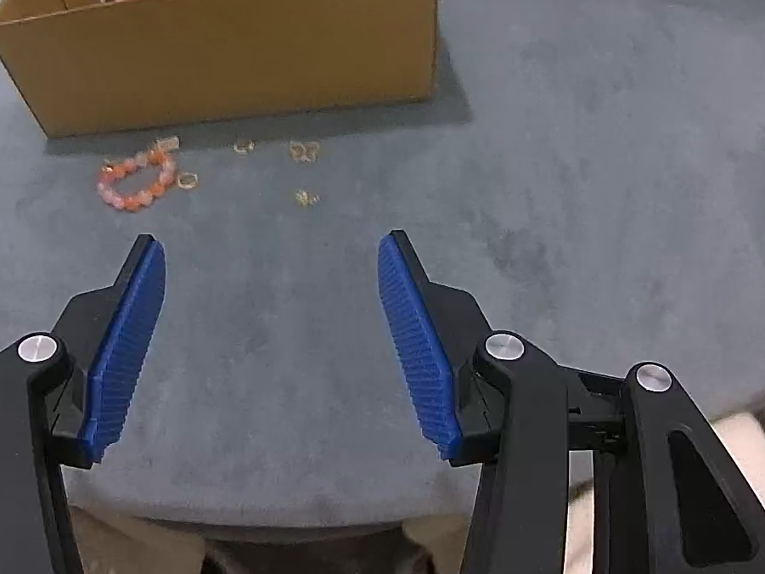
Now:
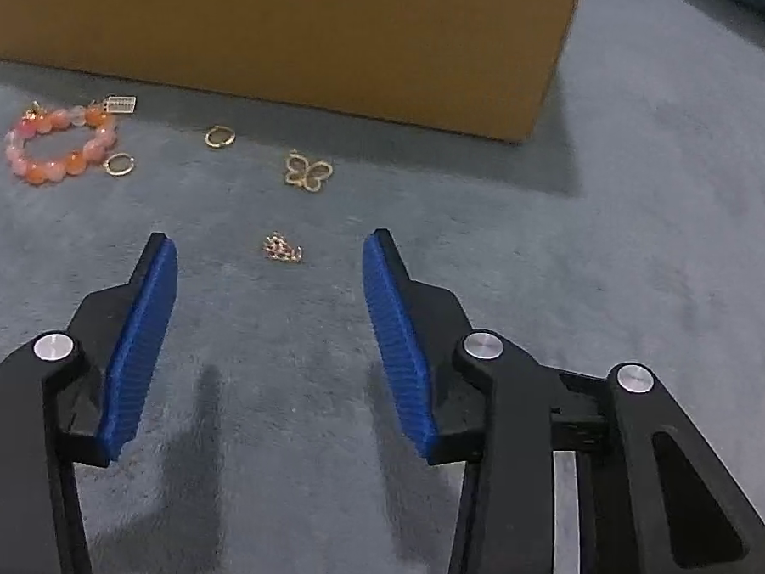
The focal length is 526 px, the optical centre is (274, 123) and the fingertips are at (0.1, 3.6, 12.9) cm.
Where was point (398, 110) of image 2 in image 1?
[348, 99]
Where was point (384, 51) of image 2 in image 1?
[330, 68]
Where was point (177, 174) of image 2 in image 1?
[229, 174]
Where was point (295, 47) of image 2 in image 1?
[276, 79]
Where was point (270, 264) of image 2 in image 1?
[302, 209]
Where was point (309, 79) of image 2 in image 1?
[288, 95]
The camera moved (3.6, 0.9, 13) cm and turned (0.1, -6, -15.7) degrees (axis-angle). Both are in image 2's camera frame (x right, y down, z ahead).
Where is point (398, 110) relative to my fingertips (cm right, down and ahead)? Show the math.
Same point in image 1: (348, 99)
Lens distortion: small
With the camera's turn undone = (348, 99) rotated by (-0.1, 6, 15.7) degrees = (408, 128)
Disparity in y = 128 − 110 = 18 px
Pixels from centre = 128 − 123 = 5 px
Depth = (focal length × move down − pixels from centre × move ahead) / disparity = (526 × 0.9 − 5 × 13) / 18 = (473.4 − 65) / 18 = 408.4 / 18 = 22.7 cm
Right of the camera ≈ 5.5 cm
Down from the camera ≈ -0.6 cm
From the fingertips = (right, down, depth) − fingertips = (5.5, -0.6, 22.7) − (0.1, 3.6, 12.9) = (5.4, -4.2, 9.8) cm
Is that point where the fingertips would close? no
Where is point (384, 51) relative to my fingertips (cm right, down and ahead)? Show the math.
Same point in image 1: (330, 68)
Lens distortion: small
With the camera's turn undone = (330, 68) rotated by (-0.1, 6, 15.7) degrees = (399, 93)
Disparity in y = 93 − 51 = 42 px
Pixels from centre = 93 − 123 = -30 px
Depth = (focal length × move down − pixels from centre × move ahead) / disparity = (526 × 0.9 − (-30) × 13) / 42 = (473.4 − (-390)) / 42 = 863.4 / 42 = 20.6 cm
Right of the camera = (x − centre x) × depth / focal length = (384 − 274) × 20.6 / 526 = 4.3 cm
Down from the camera = (y − centre y) × depth / focal length = (51 − 123) × 20.6 / 526 = -2.8 cm
From the fingertips = (right, down, depth) − fingertips = (4.3, -2.8, 20.6) − (0.1, 3.6, 12.9) = (4.2, -6.4, 7.7) cm
Is that point where the fingertips would close? no
